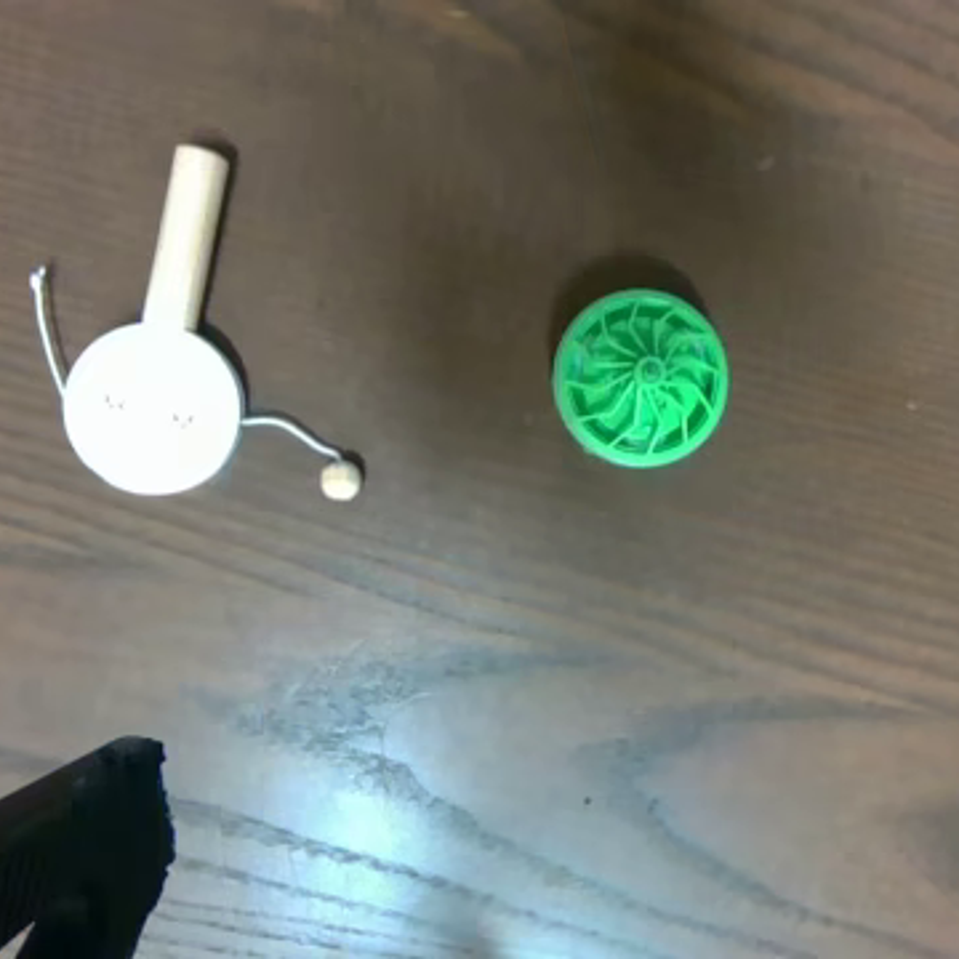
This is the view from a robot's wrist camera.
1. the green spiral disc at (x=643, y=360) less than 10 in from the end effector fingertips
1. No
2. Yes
2
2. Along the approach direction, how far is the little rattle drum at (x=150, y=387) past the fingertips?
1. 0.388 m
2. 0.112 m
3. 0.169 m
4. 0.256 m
3
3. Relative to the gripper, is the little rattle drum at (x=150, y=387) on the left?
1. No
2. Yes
2
